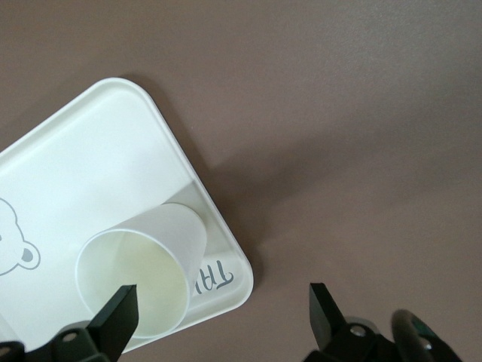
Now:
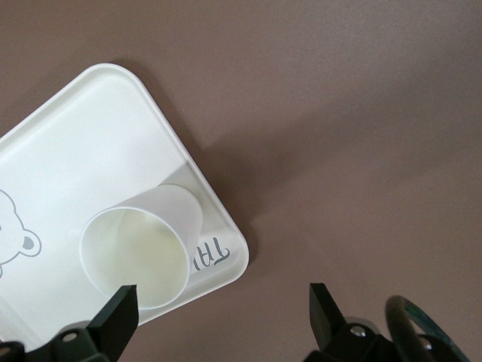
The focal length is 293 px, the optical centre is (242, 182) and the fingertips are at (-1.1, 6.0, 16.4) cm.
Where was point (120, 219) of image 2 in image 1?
[119, 239]
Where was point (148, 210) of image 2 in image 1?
[149, 233]
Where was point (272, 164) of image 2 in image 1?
[280, 184]
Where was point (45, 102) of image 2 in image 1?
[53, 115]
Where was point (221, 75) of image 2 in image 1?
[233, 94]
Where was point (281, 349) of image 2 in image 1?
out of view
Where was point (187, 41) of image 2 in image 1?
[199, 57]
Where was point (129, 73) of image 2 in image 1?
[139, 88]
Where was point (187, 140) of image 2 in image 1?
[195, 159]
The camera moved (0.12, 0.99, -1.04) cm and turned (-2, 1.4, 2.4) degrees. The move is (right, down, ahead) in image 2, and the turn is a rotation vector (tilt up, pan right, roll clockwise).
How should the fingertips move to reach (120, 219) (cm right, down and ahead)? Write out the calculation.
Match in image 1: (119, 239)
Lens distortion: small, but there's too little parallax to triangulate reliably
Estimated depth ~ 24.3 cm
Right of the camera ~ -10.3 cm
Down from the camera ~ 3.1 cm
Offset = (right, down, depth) - fingertips = (-10.3, 3.1, 24.3) - (-1.1, 6.0, 16.4) = (-9.2, -2.9, 7.9) cm
Between the fingers? no
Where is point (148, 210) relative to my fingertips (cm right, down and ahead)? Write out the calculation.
Match in image 1: (149, 233)
Lens distortion: small
Corrected for the turn = (149, 233) rotated by (2, -1.4, -2.4) degrees = (144, 227)
Parallax in y = 227 - 210 = 17 px
Pixels from centre = 227 - 182 = 45 px
Depth = (focal length * move down - pixels from centre * move ahead) / parallax = (293 * 0.99 - 45 * (-1.04)) / 17 = (290.07 - (-46.8)) / 17 = 336.87 / 17 = 19.8 cm
Right of the camera = (x - centre x) * depth / focal length = (148 - 242) * 19.8 / 293 = -6.4 cm
Down from the camera = (y - centre y) * depth / focal length = (210 - 182) * 19.8 / 293 = 1.9 cm
Offset = (right, down, depth) - fingertips = (-6.4, 1.9, 19.8) - (-1.1, 6.0, 16.4) = (-5.3, -4.1, 3.4) cm
Between the fingers? no
